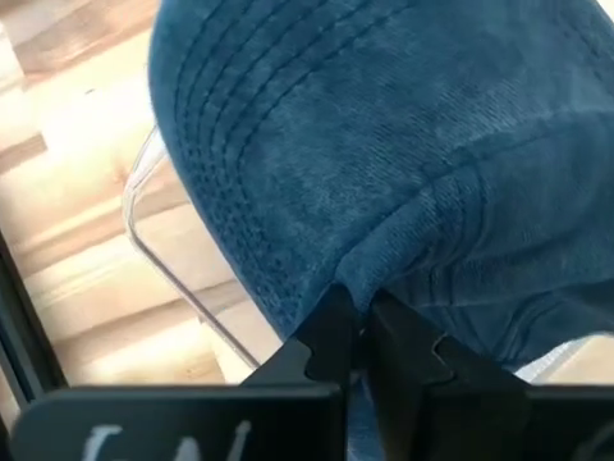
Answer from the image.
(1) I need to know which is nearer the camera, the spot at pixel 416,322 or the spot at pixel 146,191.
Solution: That's the spot at pixel 416,322.
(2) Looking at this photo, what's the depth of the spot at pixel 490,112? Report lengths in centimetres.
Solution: Looks like 10.8 centimeters.
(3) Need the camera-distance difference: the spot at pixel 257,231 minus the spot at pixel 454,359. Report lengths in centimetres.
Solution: The gap is 5.5 centimeters.
